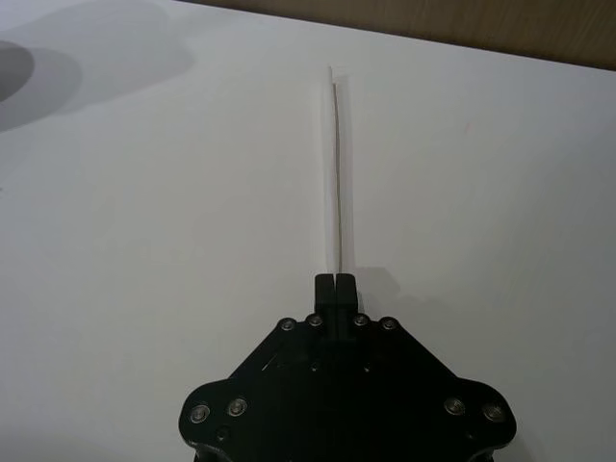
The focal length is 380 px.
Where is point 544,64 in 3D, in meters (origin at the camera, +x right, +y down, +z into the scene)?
(0.180, -0.128, 0.288)

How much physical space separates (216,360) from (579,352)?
16.2 cm

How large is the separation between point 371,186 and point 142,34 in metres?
0.222

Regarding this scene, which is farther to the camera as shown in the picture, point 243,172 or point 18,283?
point 243,172

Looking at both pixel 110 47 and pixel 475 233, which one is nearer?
pixel 475 233

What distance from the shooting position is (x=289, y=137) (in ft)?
0.793

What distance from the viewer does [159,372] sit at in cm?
16.0

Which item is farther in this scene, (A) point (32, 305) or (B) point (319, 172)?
(B) point (319, 172)

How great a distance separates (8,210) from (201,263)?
0.358ft

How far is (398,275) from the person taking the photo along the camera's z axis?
0.618ft

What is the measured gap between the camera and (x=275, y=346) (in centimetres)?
13.8

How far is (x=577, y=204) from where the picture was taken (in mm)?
214

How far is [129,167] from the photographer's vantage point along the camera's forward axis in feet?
0.720

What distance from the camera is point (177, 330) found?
0.557ft

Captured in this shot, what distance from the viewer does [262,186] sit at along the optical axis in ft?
0.722

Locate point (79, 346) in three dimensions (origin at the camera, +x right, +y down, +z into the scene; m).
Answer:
(-0.100, 0.050, 0.162)

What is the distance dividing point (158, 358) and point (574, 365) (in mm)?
181
